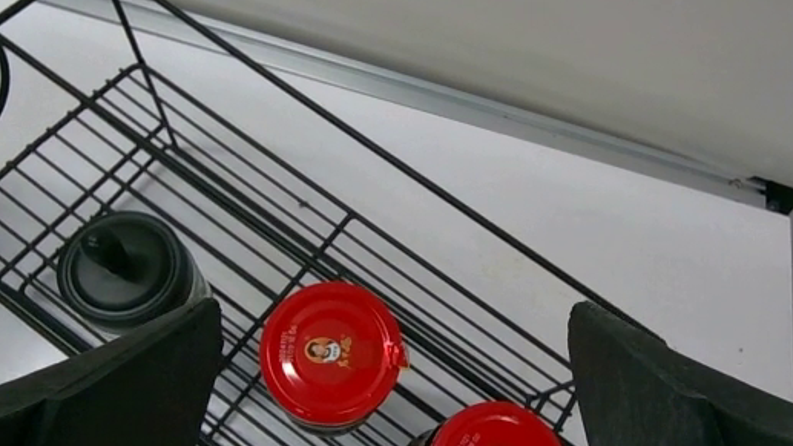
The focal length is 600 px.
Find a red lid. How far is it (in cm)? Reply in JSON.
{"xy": [332, 354], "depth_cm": 27.4}
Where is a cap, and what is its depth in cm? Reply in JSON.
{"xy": [123, 267], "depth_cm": 29.8}
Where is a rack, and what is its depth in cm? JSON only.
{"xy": [276, 233], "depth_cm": 56.6}
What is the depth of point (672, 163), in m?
0.698
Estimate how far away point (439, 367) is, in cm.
55.8
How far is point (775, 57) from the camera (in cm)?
53.0
